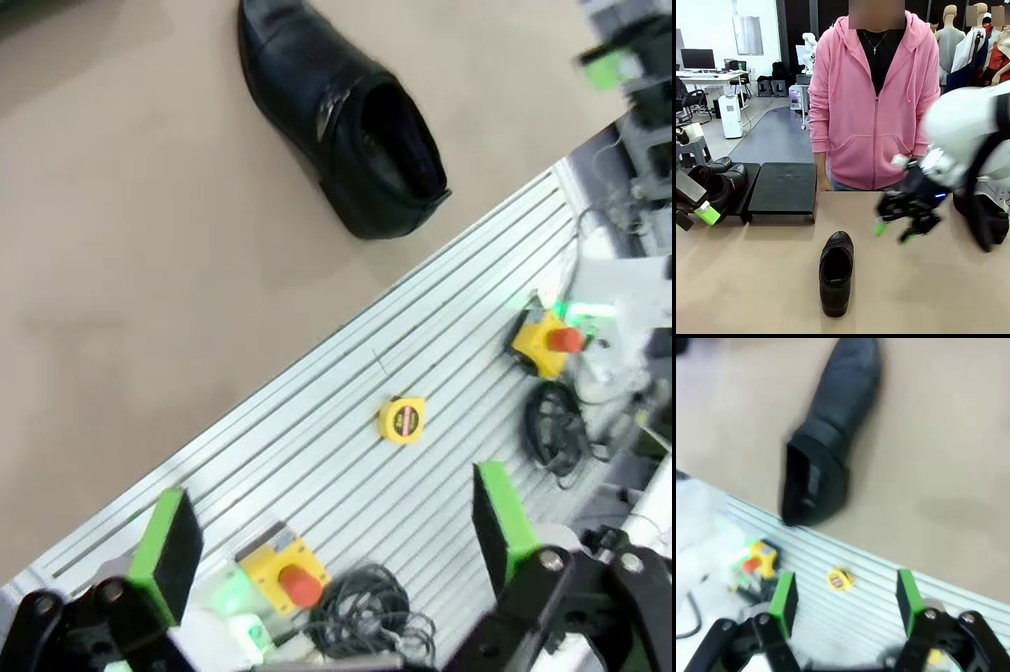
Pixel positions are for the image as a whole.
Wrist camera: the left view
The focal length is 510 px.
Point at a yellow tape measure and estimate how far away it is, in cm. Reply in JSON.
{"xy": [403, 417], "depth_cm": 63.2}
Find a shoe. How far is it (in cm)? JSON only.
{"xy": [345, 118], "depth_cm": 36.5}
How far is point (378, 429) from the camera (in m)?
0.638
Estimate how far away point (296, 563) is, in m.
0.527
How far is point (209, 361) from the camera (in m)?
0.401
